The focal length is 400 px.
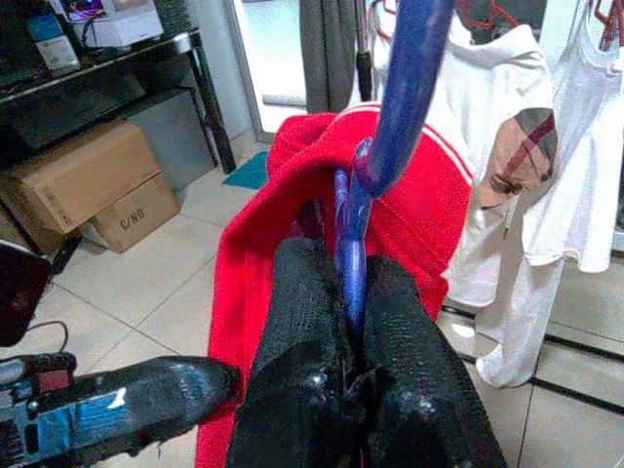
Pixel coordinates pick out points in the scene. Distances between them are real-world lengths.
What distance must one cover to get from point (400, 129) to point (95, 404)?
0.13m

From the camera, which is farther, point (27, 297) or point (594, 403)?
point (594, 403)

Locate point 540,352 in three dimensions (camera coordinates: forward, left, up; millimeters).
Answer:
(964, -562, -305)

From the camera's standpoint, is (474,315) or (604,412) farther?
(474,315)

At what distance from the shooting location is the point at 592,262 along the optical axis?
1.826 ft

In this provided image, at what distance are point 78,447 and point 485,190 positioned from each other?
62.6cm

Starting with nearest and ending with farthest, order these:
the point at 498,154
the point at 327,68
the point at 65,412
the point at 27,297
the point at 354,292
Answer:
1. the point at 354,292
2. the point at 65,412
3. the point at 27,297
4. the point at 498,154
5. the point at 327,68

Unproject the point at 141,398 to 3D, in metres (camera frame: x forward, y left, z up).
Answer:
(0.129, 0.056, -0.056)

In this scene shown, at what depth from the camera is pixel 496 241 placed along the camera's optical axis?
0.70 metres

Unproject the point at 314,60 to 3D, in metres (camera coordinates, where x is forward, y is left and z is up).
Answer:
(1.481, -0.008, 0.632)

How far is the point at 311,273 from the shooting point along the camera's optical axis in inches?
2.93

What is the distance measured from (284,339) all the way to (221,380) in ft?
0.29

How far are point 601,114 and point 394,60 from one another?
1.884ft

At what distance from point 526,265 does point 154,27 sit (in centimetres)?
151.6

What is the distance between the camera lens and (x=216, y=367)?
0.14m

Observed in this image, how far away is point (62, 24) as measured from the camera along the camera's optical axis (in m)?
1.40

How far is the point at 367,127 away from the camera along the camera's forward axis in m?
0.12

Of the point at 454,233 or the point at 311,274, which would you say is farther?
the point at 454,233

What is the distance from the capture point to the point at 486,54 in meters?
0.57

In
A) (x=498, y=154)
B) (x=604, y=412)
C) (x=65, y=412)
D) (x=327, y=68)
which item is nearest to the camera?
(x=65, y=412)

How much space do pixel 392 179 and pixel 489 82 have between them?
0.61 meters

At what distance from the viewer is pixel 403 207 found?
0.12m

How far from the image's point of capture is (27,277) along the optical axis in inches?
6.31
